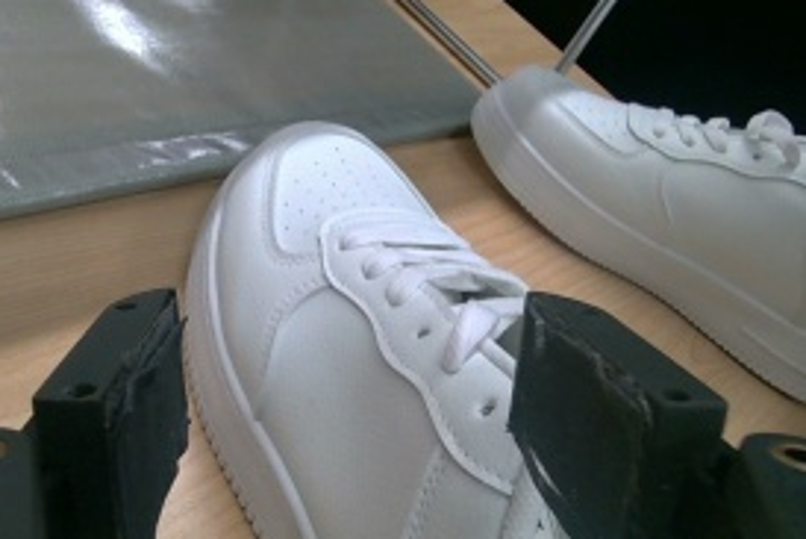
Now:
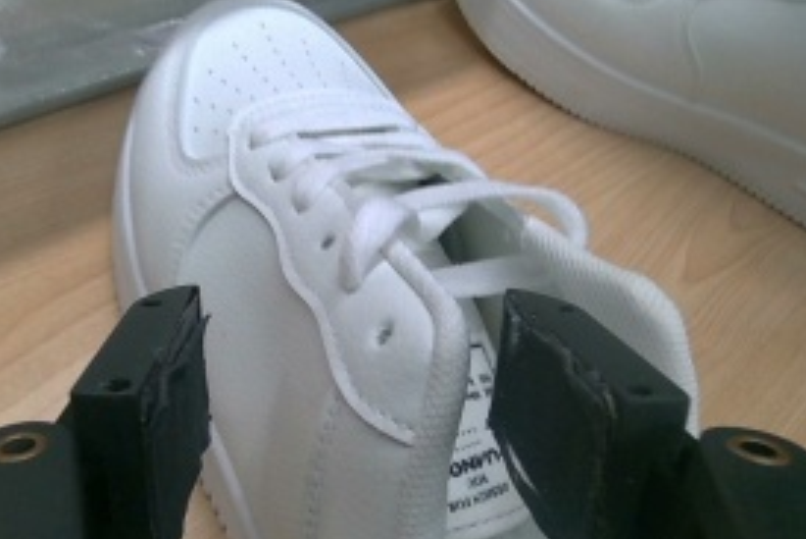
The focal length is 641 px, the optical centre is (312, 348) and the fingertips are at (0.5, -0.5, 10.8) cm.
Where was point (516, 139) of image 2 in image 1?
[516, 265]
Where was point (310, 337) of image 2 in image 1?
[412, 407]
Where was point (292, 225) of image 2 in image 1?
[387, 316]
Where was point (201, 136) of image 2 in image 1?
[292, 234]
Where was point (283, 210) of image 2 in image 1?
[377, 304]
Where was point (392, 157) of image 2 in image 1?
[461, 271]
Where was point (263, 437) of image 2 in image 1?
[353, 492]
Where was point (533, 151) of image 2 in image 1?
[532, 277]
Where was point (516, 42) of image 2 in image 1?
[526, 181]
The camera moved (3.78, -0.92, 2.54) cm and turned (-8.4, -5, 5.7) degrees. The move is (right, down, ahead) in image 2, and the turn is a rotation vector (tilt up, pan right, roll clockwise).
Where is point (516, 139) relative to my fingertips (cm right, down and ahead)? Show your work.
In image 1: (516, 265)
Lens distortion: small
Corrected for the turn = (516, 265) rotated by (8.4, 5, -5.7) degrees = (573, 138)
Disparity in x = 573 − 516 = 57 px
Pixels from centre = 573 − 312 = 261 px
Depth = (focal length × move right − pixels from centre × move ahead) / disparity = (641 × 3.78 − 261 × 2.54) / 57 = (2422.98 − 662.94) / 57 = 1760.04 / 57 = 30.9 cm
Right of the camera = (x − centre x) × depth / focal length = (516 − 312) × 30.9 / 641 = 9.8 cm
Down from the camera = (y − centre y) × depth / focal length = (139 − 348) × 30.9 / 641 = -10.1 cm
From the fingertips = (right, down, depth) − fingertips = (9.8, -10.1, 30.9) − (0.5, -0.5, 10.8) = (9.3, -9.6, 20.1) cm
Between the fingers? no
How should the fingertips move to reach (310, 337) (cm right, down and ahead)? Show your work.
In image 1: (412, 407)
Lens distortion: small
Corrected for the turn = (412, 407) rotated by (8.4, 5, -5.7) degrees = (471, 300)
Disparity in x = 471 − 310 = 161 px
Pixels from centre = 471 − 312 = 159 px
Depth = (focal length × move right − pixels from centre × move ahead) / disparity = (641 × 3.78 − 159 × 2.54) / 161 = (2422.98 − 403.86) / 161 = 2019.12 / 161 = 12.5 cm
Right of the camera = (x − centre x) × depth / focal length = (310 − 312) × 12.5 / 641 = 0.0 cm
Down from the camera = (y − centre y) × depth / focal length = (337 − 348) × 12.5 / 641 = -0.2 cm
From the fingertips = (right, down, depth) − fingertips = (0.0, -0.2, 12.5) − (0.5, -0.5, 10.8) = (-0.5, 0.3, 1.7) cm
Between the fingers? no
